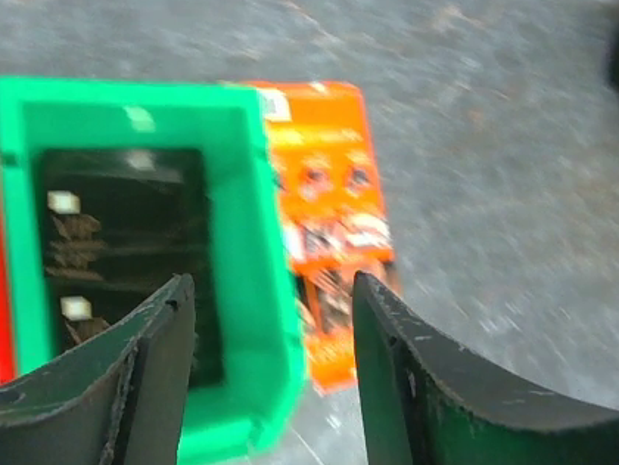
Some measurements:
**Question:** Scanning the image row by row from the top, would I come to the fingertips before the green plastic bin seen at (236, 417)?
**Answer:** Yes.

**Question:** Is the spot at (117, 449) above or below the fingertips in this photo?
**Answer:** The spot at (117, 449) appears below the fingertips in the photo.

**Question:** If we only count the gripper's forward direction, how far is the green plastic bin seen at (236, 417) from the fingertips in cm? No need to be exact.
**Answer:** Roughly 3 centimetres.

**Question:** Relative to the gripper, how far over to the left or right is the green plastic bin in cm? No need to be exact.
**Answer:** Roughly 2 centimetres left for the green plastic bin.

